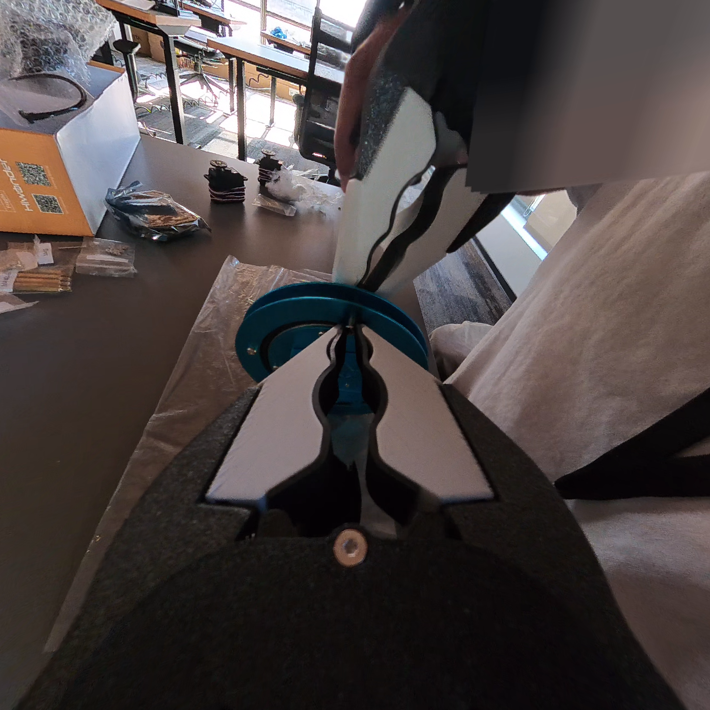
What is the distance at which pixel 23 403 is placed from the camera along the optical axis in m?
0.18

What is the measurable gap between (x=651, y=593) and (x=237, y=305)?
333 millimetres

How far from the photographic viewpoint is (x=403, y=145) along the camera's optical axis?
0.13 m

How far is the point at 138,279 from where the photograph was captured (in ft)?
0.92

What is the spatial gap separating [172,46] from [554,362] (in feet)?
9.34

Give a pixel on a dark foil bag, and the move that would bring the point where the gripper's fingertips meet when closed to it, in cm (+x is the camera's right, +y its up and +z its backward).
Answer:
(154,215), offset (-22.1, 13.9, -17.5)

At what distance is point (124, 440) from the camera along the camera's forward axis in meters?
0.19

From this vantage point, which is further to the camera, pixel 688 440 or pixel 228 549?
pixel 688 440

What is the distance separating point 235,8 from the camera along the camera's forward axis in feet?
13.65

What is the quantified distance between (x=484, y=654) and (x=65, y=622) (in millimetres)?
189

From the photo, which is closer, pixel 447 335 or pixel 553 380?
pixel 553 380

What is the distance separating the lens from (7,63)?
34.6 cm

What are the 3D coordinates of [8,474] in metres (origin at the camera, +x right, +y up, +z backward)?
(-0.187, -0.065, -0.161)

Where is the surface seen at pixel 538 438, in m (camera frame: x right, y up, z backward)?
(0.127, -0.058, -0.206)

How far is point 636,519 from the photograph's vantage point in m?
0.15

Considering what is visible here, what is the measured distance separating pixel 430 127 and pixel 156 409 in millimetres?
230

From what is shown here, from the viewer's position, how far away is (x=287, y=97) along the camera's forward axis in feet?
14.61

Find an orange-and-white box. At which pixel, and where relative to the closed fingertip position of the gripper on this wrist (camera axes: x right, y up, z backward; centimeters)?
(46,181), offset (-26.5, 13.5, -10.3)

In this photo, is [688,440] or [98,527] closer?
[688,440]

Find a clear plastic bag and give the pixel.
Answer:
[215, 345]
